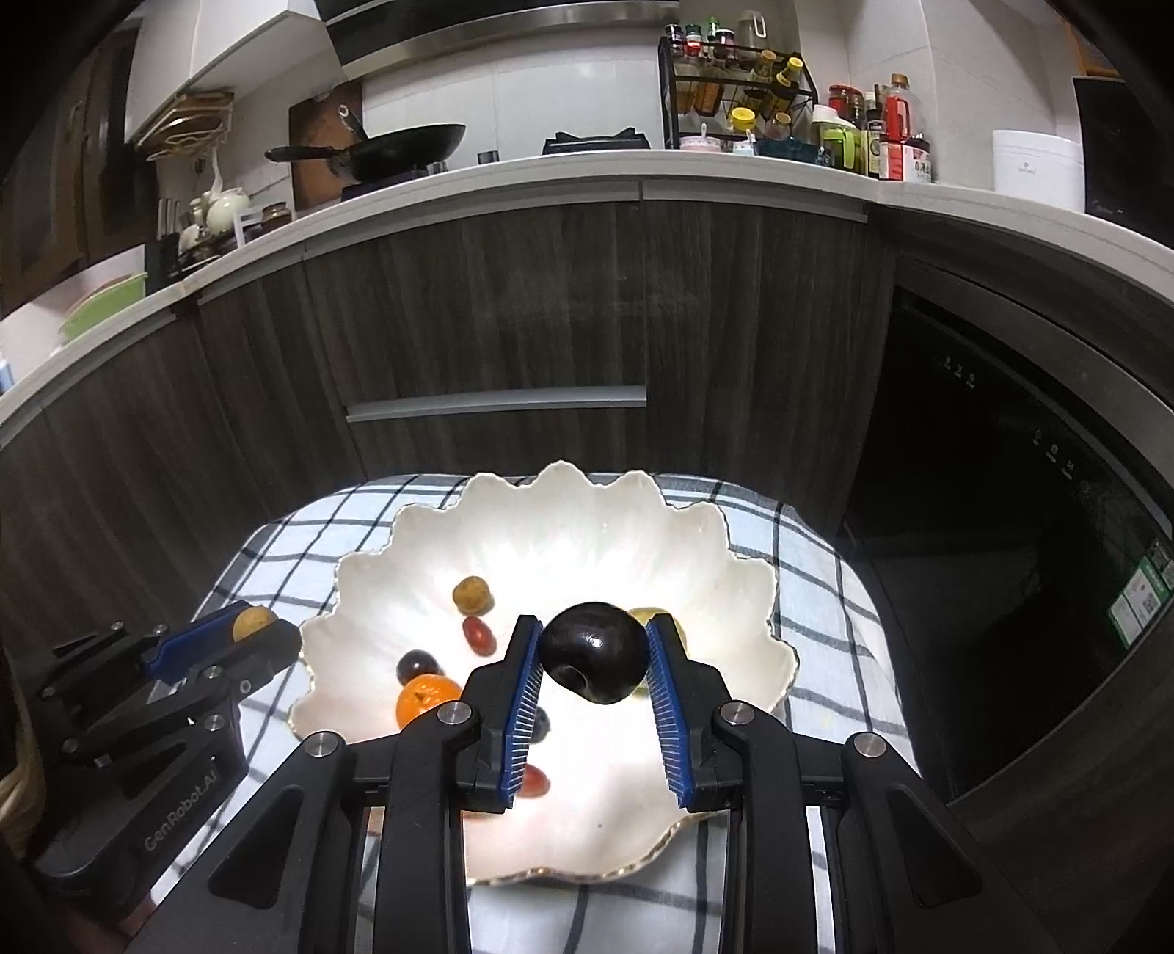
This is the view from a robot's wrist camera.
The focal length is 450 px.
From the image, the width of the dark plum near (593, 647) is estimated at 1.1 inches.
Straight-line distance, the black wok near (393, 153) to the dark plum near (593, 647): 39.1 inches.
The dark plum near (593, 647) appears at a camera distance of 4.1 inches.
